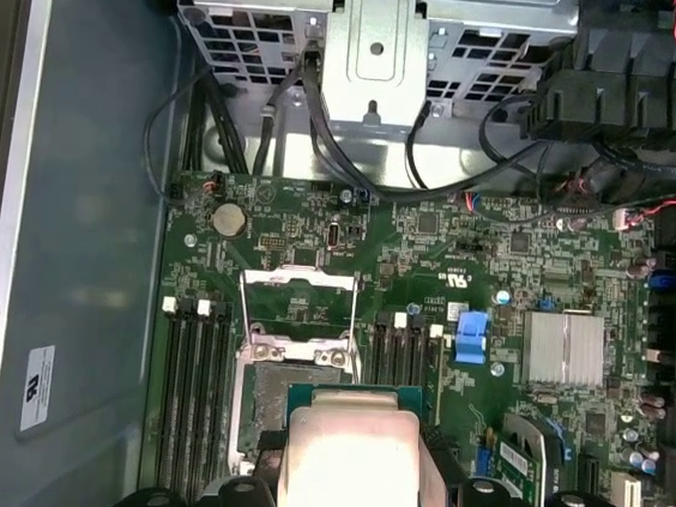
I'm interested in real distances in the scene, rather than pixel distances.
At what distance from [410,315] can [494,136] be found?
13.5 centimetres

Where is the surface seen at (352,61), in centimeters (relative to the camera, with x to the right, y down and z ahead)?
(0.7, -8.9, 22.1)

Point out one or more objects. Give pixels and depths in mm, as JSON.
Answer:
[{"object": "cover", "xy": [301, 276], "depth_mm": 288}]

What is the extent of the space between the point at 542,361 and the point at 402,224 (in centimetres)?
11.6

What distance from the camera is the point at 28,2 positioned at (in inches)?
5.91

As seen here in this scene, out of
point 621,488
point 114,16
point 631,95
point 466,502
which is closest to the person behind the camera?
point 466,502

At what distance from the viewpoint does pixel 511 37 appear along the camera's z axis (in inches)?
9.26

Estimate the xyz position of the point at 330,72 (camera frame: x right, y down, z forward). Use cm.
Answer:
(-0.4, -8.4, 22.0)

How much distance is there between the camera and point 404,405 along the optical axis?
0.16 meters

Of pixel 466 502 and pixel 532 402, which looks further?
pixel 532 402

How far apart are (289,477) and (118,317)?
0.14m

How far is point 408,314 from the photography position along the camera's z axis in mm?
282

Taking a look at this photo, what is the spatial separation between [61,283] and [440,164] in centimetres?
23.1

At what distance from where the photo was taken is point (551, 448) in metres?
0.22

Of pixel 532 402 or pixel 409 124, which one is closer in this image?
pixel 409 124

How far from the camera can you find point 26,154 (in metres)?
0.15

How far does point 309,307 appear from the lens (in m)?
0.29

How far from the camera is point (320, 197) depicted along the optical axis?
0.980 ft
